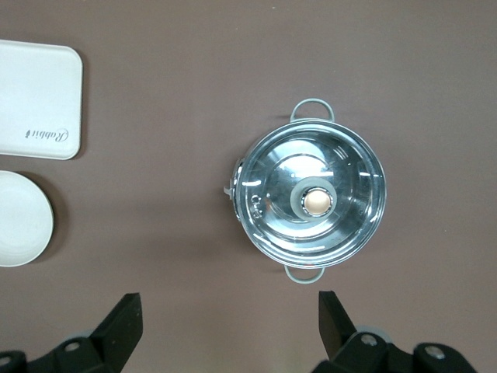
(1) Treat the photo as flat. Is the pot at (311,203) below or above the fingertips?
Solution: above
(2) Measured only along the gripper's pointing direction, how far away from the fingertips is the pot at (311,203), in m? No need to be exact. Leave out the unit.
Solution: 0.27
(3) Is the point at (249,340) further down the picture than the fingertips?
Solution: yes
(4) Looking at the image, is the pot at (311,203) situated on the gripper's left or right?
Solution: right
